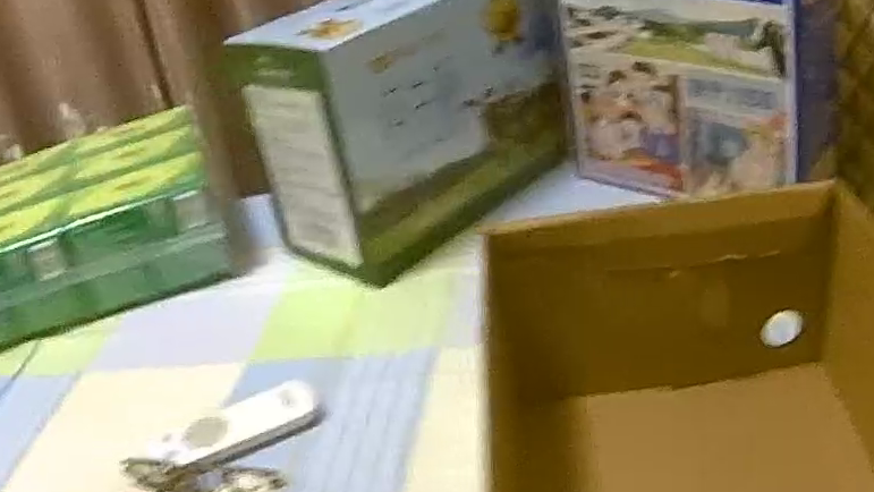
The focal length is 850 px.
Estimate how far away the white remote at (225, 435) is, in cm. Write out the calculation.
Real size ≈ 10.8 cm
Opposite edges: (164, 461), (315, 397)
Size in the image = sqrt((315 - 164)^2 + (461 - 397)^2) = 164 px
Depth = focal length * real size / size in the image = 850 * 10.8 / 164 = 56.0 cm
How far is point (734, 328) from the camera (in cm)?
47.2
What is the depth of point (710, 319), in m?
0.470
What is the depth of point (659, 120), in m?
0.655
